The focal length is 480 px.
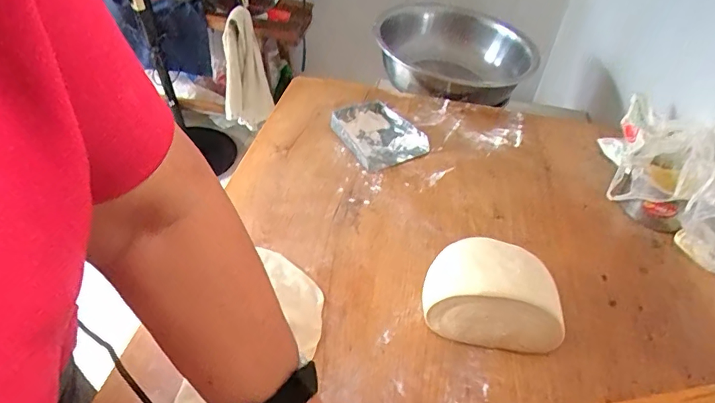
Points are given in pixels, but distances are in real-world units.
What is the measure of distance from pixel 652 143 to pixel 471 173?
1.037 feet

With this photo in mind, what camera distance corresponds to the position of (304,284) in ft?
2.070

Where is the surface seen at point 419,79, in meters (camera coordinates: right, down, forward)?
(0.145, -0.284, 1.125)

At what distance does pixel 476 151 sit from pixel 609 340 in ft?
1.401

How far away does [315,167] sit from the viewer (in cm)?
82.3

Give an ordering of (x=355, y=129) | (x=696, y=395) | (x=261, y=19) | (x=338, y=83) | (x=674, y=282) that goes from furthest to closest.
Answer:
(x=261, y=19)
(x=338, y=83)
(x=355, y=129)
(x=674, y=282)
(x=696, y=395)

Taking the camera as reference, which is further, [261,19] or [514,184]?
[261,19]

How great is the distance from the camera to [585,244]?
70.7cm

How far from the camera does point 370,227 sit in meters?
0.725

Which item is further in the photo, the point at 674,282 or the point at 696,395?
the point at 674,282

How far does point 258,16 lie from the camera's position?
6.021 ft

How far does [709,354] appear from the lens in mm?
592

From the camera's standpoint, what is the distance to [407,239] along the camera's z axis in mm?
709

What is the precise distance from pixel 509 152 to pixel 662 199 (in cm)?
26.6

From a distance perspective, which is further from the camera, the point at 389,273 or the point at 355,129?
the point at 355,129

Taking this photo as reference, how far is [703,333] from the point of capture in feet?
2.020

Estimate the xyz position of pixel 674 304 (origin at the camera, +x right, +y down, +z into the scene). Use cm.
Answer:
(43.1, 14.0, 65.4)

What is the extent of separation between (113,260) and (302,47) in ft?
5.869

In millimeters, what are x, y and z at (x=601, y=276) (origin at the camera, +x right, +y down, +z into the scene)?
(342, 105, 675)

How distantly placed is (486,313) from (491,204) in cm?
29.2

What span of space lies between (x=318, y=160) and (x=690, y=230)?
23.41 inches

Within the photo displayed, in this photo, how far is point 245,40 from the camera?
1.739 m

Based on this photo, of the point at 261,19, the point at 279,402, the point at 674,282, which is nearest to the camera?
the point at 279,402
